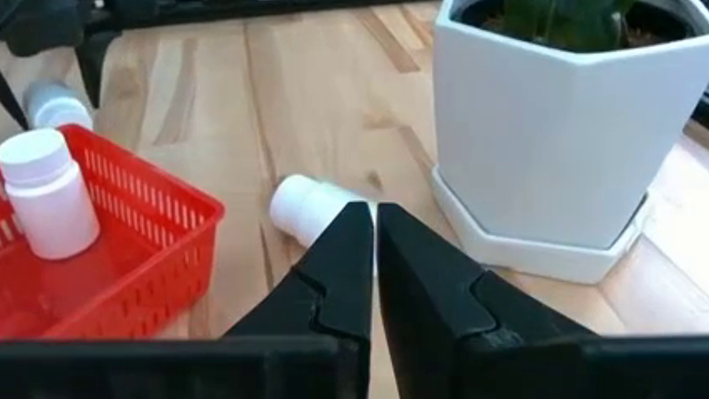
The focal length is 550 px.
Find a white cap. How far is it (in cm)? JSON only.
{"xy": [32, 157], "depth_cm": 29.2}
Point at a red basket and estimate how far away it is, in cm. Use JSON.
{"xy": [110, 292], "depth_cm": 22.9}
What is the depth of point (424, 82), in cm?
51.3
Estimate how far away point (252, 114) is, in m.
0.472
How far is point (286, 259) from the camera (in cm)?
32.2
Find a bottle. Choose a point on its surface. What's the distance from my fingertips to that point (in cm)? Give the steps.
Where the fingertips would meet: at (384, 231), depth: about 10.9 cm
Bottle: at (47, 194), depth: about 29.8 cm
Forward = object depth - fingertip depth = 29.8 - 10.9 = 18.9 cm
Right of the fingertips: about -16.7 cm
Down from the fingertips: about 1.2 cm
Distance = sqrt(forward^2 + right^2 + down^2) = sqrt(18.9^2 + (-16.7)^2 + 1.2^2) = 25.2 cm
